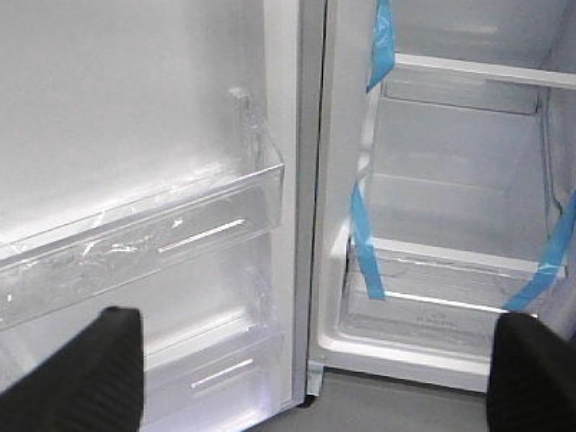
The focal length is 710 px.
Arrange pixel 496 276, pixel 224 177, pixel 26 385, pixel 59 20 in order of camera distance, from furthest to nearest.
1. pixel 496 276
2. pixel 224 177
3. pixel 59 20
4. pixel 26 385

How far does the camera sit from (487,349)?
44.16 inches

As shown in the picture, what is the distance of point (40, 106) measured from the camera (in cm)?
49.5

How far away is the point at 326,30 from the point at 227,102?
0.321 feet

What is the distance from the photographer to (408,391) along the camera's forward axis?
3.957 ft

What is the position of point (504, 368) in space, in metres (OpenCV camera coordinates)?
(0.034, 0.024, 0.111)

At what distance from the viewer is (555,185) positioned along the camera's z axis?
3.300 feet

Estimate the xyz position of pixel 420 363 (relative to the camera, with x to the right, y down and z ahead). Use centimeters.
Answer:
(21.3, 23.8, 114.8)

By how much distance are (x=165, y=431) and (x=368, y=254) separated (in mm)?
361

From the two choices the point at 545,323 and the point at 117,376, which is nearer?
the point at 117,376

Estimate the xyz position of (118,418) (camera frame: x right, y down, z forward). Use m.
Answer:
(-0.024, 0.029, 0.106)

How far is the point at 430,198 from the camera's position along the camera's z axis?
1.281 meters

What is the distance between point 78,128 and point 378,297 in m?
0.621

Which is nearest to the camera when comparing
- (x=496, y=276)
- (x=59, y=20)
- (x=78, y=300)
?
(x=59, y=20)

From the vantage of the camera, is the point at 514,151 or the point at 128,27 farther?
the point at 514,151

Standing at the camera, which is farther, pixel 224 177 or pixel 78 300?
pixel 224 177

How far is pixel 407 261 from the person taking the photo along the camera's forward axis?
3.167ft

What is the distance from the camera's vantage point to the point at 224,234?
0.576 m

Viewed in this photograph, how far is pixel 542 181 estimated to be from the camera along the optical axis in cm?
106.5

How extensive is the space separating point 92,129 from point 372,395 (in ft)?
2.684

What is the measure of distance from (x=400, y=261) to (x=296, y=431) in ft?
1.248

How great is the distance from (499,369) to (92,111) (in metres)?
0.450

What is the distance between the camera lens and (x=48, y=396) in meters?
0.088
